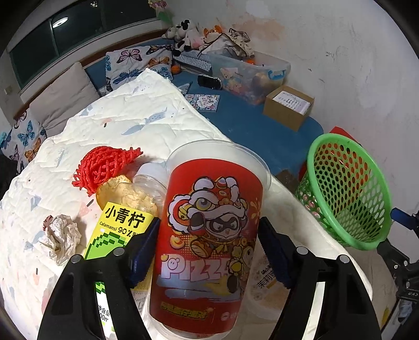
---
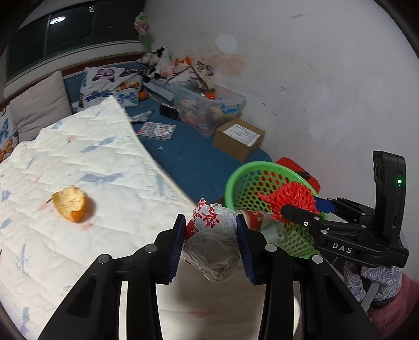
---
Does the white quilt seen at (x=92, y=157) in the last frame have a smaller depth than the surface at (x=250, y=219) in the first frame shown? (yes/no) No
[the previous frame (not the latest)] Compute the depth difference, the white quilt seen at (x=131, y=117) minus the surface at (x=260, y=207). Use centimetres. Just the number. 16.8
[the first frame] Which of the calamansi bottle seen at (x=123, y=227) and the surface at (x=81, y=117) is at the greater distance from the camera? surface at (x=81, y=117)
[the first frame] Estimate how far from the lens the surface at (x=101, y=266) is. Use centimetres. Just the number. 6.3
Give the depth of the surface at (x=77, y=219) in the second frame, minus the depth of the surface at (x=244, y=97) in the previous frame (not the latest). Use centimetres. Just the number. -64.7
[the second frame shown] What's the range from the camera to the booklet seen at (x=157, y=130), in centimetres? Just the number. 89.2
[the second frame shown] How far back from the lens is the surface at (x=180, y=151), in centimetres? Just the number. 80.5
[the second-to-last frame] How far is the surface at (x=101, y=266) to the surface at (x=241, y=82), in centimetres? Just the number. 91.2
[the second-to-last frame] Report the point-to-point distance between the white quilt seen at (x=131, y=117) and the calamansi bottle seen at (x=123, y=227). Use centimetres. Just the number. 24.9
